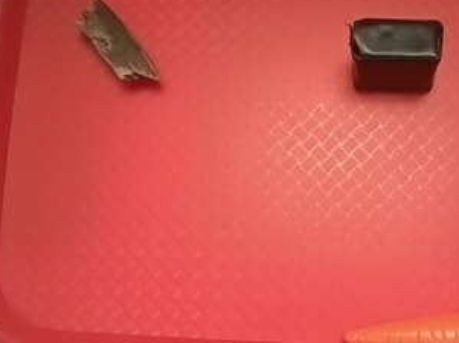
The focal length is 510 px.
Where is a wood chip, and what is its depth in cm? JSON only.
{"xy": [118, 41], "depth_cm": 29.6}
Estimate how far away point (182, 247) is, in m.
0.29
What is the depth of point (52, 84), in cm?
30.5
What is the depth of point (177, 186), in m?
0.30
